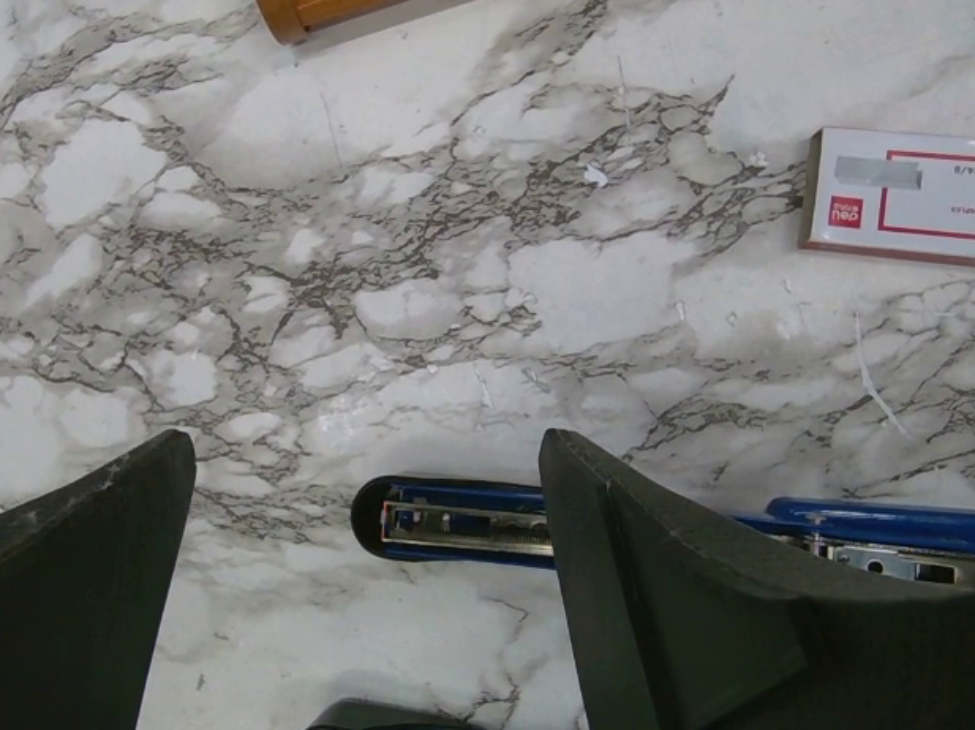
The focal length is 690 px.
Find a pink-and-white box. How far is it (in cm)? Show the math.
Location: (942, 199)
Endpoints: (925, 259), (936, 136)
Size in pixels = sqrt((936 - 925)**2 + (259 - 136)**2) = 123 px
Real size ~ 4.0 cm
Distance from the camera = focal length * real size / size in pixels = 690 * 4.0 / 123 = 22.4 cm
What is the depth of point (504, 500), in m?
0.22
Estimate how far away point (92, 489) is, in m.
0.10
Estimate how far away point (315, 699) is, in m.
0.25
